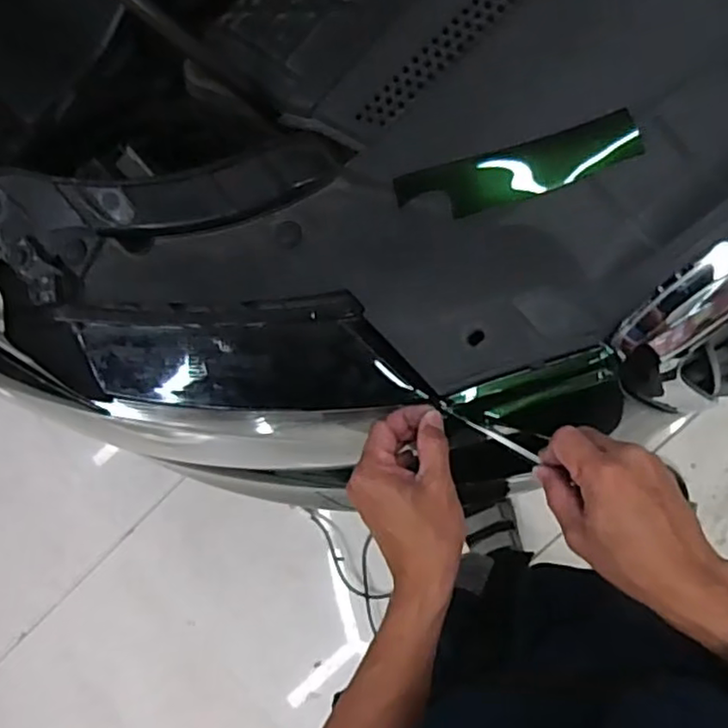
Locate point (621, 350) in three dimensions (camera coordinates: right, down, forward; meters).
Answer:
(0.182, -0.009, 0.463)

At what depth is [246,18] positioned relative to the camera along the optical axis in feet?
1.61

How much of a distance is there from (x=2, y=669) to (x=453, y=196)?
159.3 centimetres

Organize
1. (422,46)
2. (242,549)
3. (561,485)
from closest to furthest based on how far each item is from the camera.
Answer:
1. (561,485)
2. (422,46)
3. (242,549)

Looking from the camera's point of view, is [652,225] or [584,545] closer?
[584,545]

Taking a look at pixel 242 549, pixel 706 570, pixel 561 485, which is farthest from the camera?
pixel 242 549

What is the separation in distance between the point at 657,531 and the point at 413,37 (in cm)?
35.5

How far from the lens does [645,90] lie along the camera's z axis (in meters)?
0.44

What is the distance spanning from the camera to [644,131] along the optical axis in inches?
17.21

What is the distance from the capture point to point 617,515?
0.36 metres

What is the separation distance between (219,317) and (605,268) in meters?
0.28

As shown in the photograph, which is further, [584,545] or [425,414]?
[425,414]

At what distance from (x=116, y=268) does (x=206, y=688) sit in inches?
51.97

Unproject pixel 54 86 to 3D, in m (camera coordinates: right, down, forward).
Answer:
(-0.250, -0.225, 0.530)

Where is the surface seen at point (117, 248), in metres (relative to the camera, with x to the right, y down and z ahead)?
(-0.189, -0.089, 0.502)

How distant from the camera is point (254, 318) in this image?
48.6 cm

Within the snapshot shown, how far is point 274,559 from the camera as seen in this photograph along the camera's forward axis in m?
1.36

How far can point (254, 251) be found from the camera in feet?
1.60

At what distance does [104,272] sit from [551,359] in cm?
34.0

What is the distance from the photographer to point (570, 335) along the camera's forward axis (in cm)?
45.9

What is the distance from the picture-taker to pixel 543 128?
0.45 metres

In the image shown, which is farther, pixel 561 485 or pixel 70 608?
pixel 70 608

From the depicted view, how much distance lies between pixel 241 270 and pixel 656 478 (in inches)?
12.36
